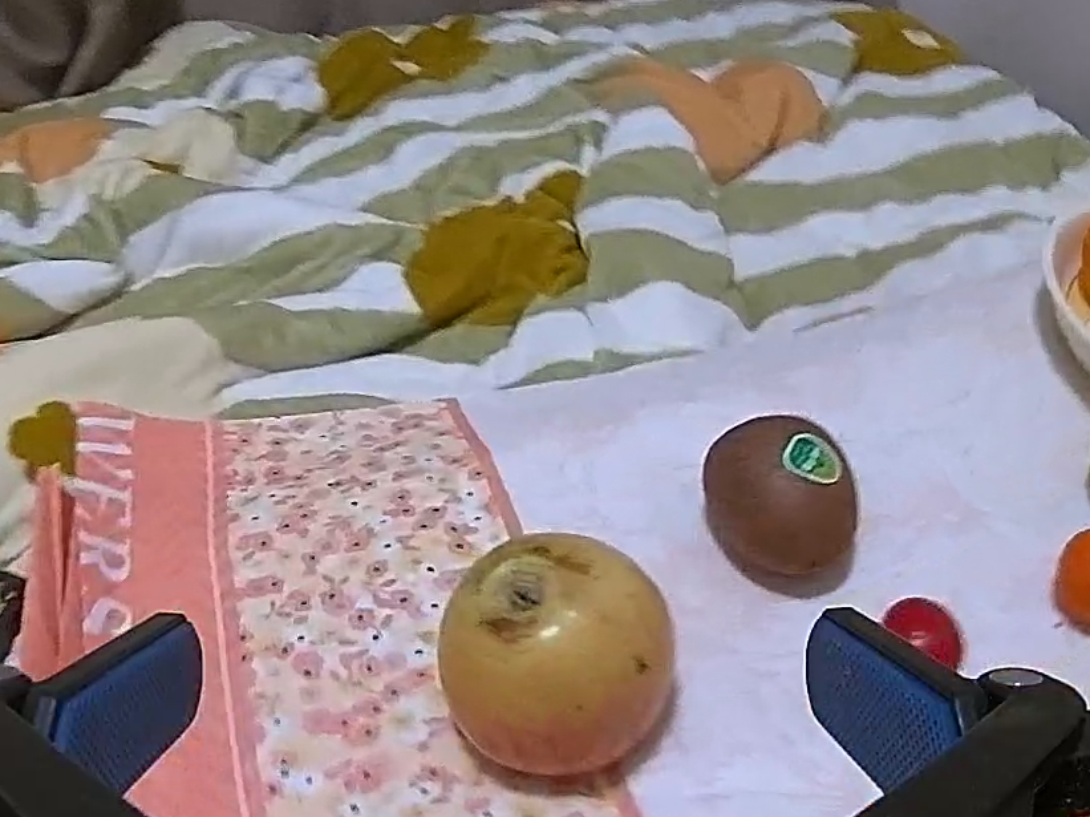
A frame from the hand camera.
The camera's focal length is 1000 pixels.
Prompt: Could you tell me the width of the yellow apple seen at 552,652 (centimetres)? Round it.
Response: 7 centimetres

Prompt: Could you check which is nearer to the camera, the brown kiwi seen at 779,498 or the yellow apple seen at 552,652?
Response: The yellow apple

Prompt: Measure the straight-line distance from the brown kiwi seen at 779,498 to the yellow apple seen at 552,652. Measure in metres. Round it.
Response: 0.11 metres

